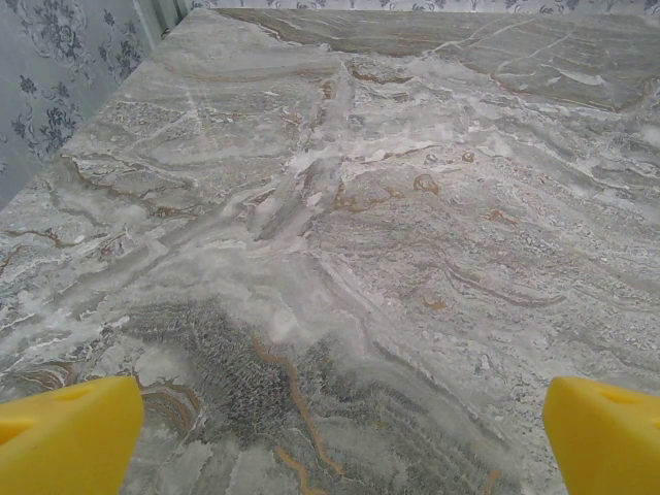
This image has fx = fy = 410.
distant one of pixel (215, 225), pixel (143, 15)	pixel (143, 15)
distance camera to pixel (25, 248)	21.0 centimetres
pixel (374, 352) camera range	16.3 centimetres
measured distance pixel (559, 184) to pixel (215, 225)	18.3 centimetres
